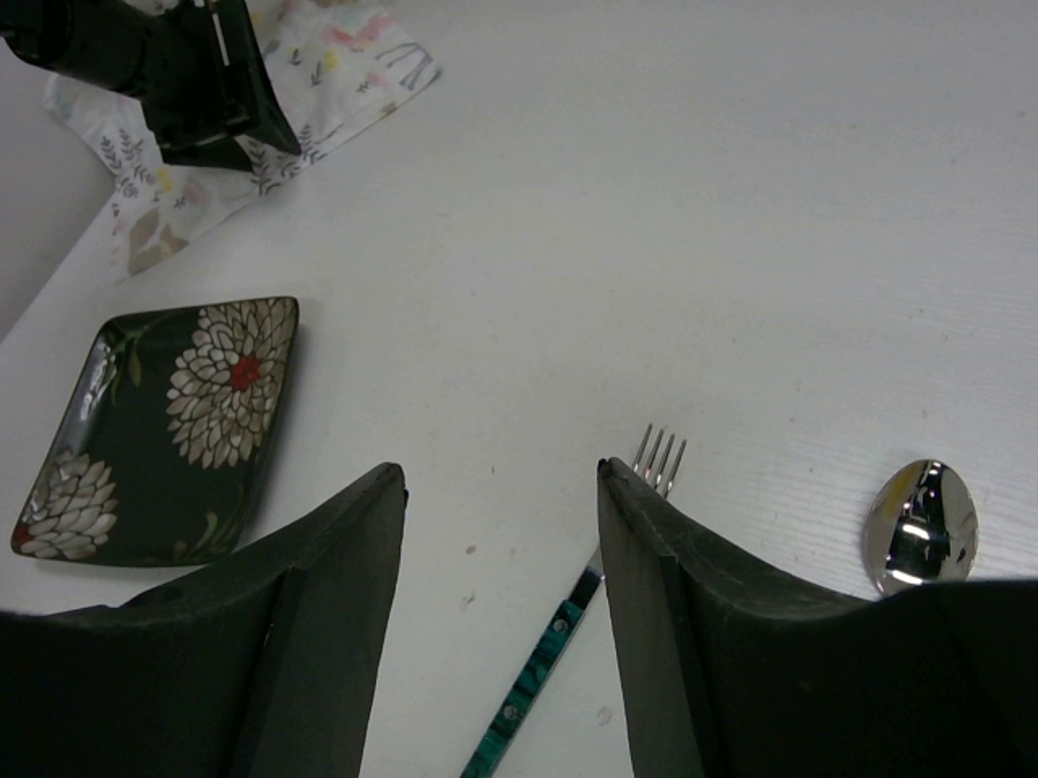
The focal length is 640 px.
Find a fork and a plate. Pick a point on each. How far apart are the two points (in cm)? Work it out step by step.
Fork: pixel (557, 636), depth ≈ 31.1 cm
Plate: pixel (159, 449), depth ≈ 45.0 cm
Gap in the image plane ≈ 28.5 cm
Depth gap = 45.0 − 31.1 = 13.9 cm
Straight-line distance = √(gap in the image plane² + depth gap²) = √(28.5² + 13.9²) = 31.7 cm
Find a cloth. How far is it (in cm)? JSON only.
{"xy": [344, 65], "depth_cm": 60.5}
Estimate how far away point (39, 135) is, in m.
0.596
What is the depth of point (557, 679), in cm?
30.9
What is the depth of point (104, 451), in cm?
46.2
